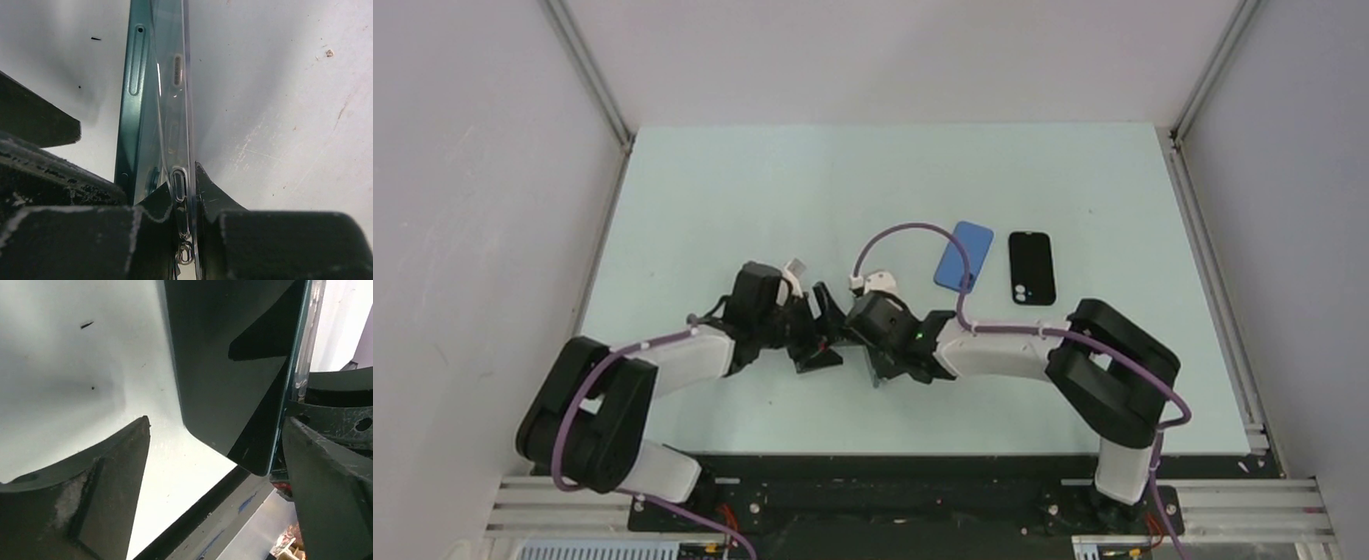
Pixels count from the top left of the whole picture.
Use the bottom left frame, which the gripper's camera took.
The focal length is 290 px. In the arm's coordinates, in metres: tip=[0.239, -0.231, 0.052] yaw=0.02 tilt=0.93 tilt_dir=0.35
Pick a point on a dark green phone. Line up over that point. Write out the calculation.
Dark green phone: at (231, 342)
Where the gripper would land: (154, 391)
Gap right in the image ≈ 0.015 m
Gap up in the image ≈ 0.040 m
Image right, in the arm's axes = (cos(yaw), sin(yaw)) = (cos(0.02), sin(0.02)) = (1.000, 0.020)
Image up, in the arm's axes = (-sin(yaw), cos(yaw)) = (-0.020, 1.000)
Move = gap right × image right + gap up × image up = 0.015 × (1.000, 0.020) + 0.040 × (-0.020, 1.000) = (0.014, 0.040) m
Goal = tip + move = (0.239, -0.231) + (0.014, 0.040) = (0.253, -0.191) m
Length of the move = √(0.014² + 0.040²) = 0.042 m
Already lined up (within 0.02 m)? 0.042 ≥ 0.02, so no
